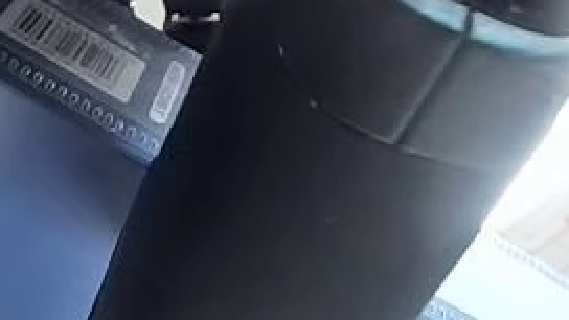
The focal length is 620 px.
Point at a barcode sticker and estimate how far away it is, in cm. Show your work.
Location: (30, 19)
Endpoints: (7, 8), (137, 84)
Size in pixels = √((137 − 7)² + (84 − 8)²) = 151 px
True size ≈ 2.4 cm
Depth = focal length × true size / size in pixels = 620 × 2.4 / 151 = 9.9 cm
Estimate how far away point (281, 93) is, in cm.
5.0
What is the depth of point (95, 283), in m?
0.111
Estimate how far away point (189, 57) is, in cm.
11.0
